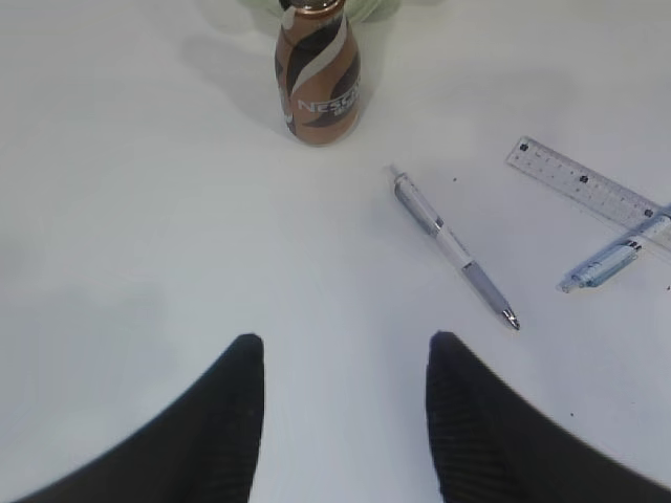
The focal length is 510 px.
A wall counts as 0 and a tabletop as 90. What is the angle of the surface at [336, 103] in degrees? 3 deg
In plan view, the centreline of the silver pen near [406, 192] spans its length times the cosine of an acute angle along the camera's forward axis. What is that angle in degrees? 33 deg
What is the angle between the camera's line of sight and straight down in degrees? 15 deg
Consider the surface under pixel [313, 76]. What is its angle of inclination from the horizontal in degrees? 79 deg
